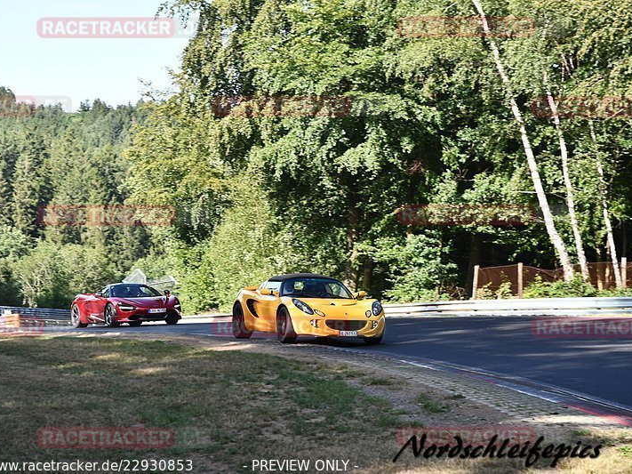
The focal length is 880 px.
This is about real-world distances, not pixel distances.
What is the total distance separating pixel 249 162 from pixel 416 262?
8.58 meters

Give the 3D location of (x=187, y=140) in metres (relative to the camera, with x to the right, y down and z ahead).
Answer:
(-8.50, -6.39, 58.08)

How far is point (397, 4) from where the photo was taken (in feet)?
117

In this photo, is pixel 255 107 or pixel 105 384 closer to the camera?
pixel 105 384

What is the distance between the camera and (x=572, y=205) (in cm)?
3295

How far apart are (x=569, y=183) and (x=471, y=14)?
24.3 ft

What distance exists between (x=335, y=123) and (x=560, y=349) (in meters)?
20.5

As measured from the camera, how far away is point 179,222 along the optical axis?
58598 mm

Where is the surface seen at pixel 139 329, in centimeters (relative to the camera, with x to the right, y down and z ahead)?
(-491, 256, 2442)

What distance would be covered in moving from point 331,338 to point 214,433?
961 cm

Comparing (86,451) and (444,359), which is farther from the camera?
(444,359)

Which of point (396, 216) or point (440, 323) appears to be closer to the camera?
point (440, 323)

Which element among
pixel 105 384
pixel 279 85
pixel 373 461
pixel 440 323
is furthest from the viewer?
pixel 279 85

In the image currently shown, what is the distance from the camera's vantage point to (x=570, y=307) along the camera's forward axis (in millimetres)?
25586

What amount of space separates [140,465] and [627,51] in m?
27.5

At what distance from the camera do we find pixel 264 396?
11264mm

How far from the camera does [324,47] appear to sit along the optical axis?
121ft

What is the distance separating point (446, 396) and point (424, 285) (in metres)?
26.5

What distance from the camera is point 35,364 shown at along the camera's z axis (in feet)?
45.3

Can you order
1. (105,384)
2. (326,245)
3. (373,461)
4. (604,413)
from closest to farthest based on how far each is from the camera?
1. (373,461)
2. (604,413)
3. (105,384)
4. (326,245)

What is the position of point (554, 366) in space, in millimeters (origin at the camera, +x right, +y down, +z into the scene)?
(3726, 2030, 13880)

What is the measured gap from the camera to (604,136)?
107 feet

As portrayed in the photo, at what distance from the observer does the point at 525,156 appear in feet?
117
